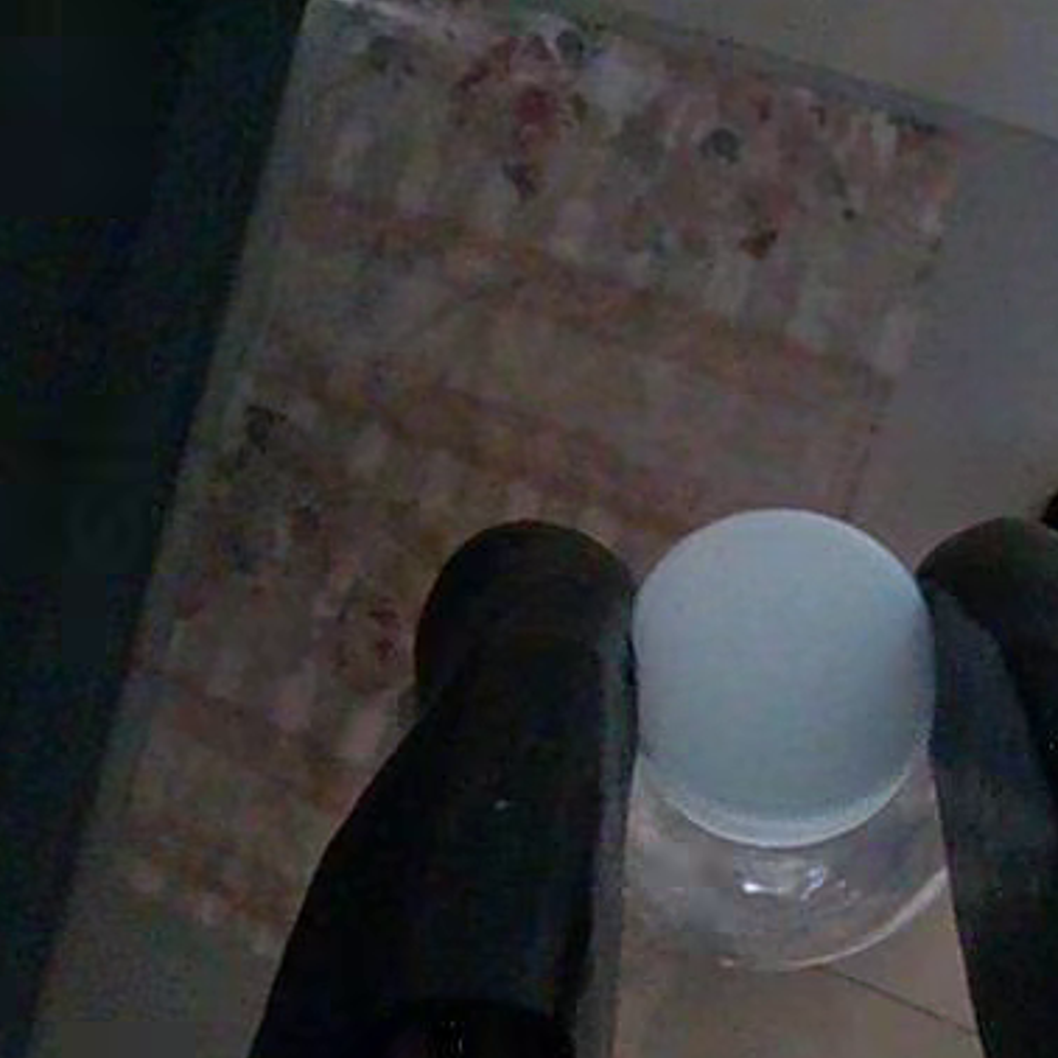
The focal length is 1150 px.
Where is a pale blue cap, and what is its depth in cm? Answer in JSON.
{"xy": [787, 670], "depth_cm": 9.5}
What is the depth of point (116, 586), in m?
0.779
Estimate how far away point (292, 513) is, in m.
0.757
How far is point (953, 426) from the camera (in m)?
0.653
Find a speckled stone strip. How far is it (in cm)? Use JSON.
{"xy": [552, 446], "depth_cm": 71.0}
